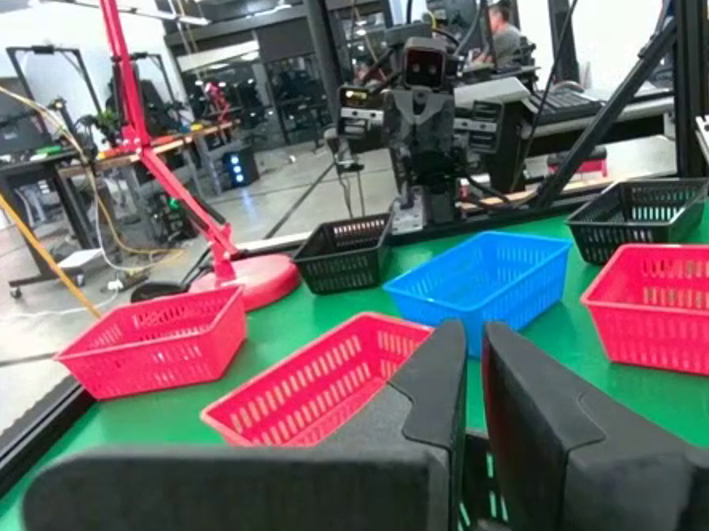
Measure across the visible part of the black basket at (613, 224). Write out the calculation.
True size ≈ 14.7 cm
Edges: (573, 233), (705, 194)
Apparent size = √((705 − 573)² + (233 − 194)²) = 138 px
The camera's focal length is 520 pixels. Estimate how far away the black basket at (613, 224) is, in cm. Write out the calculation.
Distance from the camera = focal length × true size / apparent size = 520 × 14.7 / 138 = 55.4 cm
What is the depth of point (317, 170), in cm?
572.5
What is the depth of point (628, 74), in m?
0.698
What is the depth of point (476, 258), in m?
0.548
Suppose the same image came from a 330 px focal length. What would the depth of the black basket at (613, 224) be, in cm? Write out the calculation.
Distance from the camera = focal length × true size / apparent size = 330 × 14.7 / 138 = 35.2 cm
